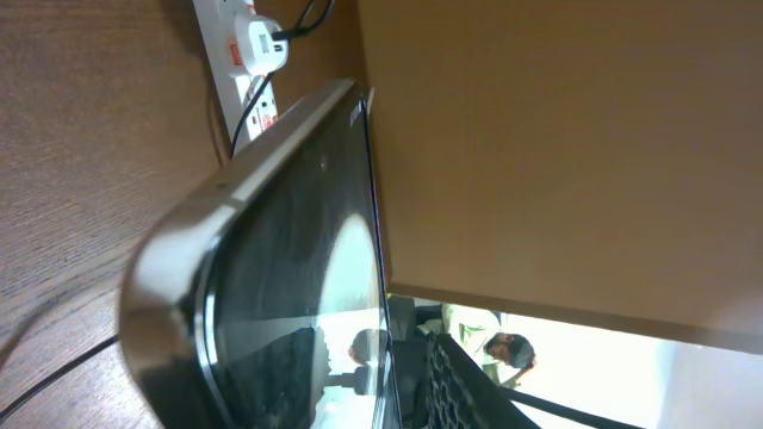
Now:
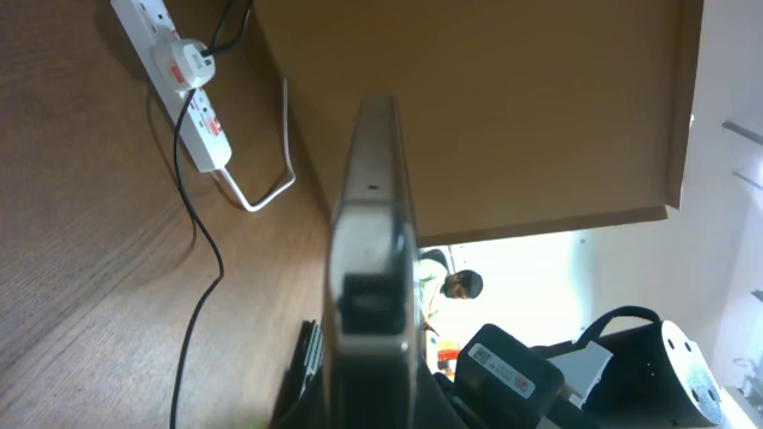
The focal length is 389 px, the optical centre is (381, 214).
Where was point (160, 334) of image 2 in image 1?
[122, 375]
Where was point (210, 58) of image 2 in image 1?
[282, 44]
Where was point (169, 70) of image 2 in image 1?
[227, 48]
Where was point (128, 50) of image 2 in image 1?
[188, 16]
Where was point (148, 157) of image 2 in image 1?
[175, 147]
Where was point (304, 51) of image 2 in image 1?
[400, 63]
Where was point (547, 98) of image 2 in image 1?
[687, 173]
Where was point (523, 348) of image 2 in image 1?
moved
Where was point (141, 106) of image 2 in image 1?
[185, 85]
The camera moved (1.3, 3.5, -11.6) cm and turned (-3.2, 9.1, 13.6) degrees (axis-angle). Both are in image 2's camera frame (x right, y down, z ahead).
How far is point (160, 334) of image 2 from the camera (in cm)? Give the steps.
Match in image 1: (122, 375)
Lens distortion: small
With the camera's turn undone = (122, 375) rotated by (3.2, -9.1, -13.6) degrees = (81, 436)
Parallax in y = 436 - 334 = 102 px
Pixels from centre = 436 - 214 = 222 px
Depth = (focal length · move down - pixels from centre · move ahead) / parallax = (389 · 3.5 - 222 · (-11.6)) / 102 = (1361.5 - (-2575.2)) / 102 = 3936.7 / 102 = 38.6 cm
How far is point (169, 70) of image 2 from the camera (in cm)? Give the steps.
Match in image 1: (227, 48)
Lens distortion: small
With the camera's turn undone = (227, 48) rotated by (3.2, -9.1, -13.6) degrees = (102, 59)
Parallax in x = 102 - 169 = -67 px
Pixels from centre = 102 - 381 = -279 px
Depth = (focal length · move right - pixels from centre · move ahead) / parallax = (389 · 1.3 - (-279) · (-11.6)) / (-67) = (505.7 - 3236.4) / (-67) = -2730.7 / (-67) = 40.8 cm
